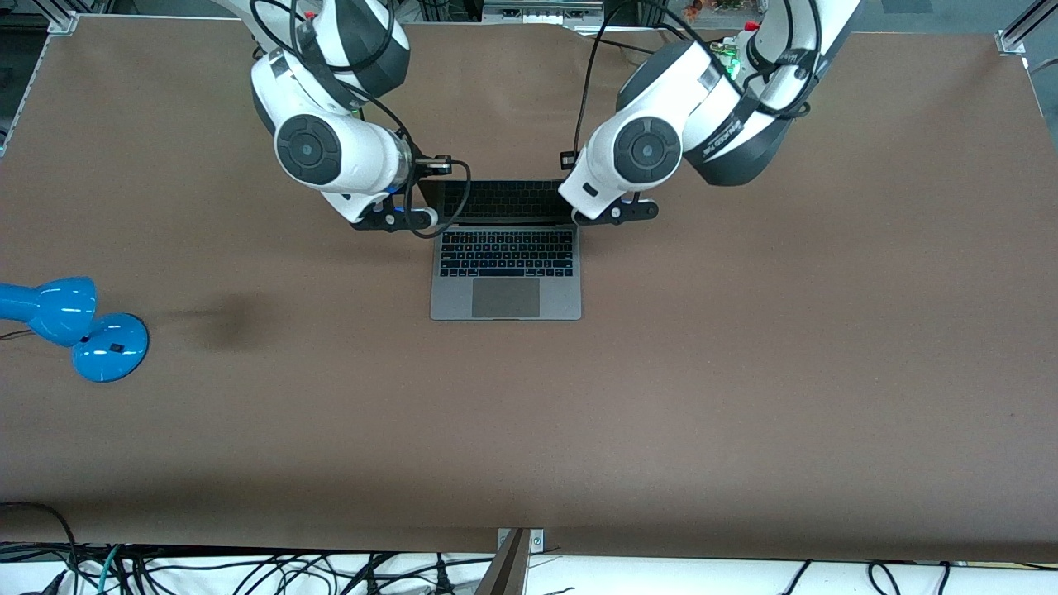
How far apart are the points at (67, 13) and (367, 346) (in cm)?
118.7
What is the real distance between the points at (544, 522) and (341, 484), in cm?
37.7
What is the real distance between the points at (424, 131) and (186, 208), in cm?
54.2
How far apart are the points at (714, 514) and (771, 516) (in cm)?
10.2
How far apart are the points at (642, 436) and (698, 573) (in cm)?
24.8
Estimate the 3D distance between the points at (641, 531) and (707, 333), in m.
0.40
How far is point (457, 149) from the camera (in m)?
1.22
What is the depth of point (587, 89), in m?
1.25
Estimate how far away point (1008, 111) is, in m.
1.26
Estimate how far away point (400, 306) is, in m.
1.10
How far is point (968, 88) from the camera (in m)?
1.27
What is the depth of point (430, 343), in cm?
107.7
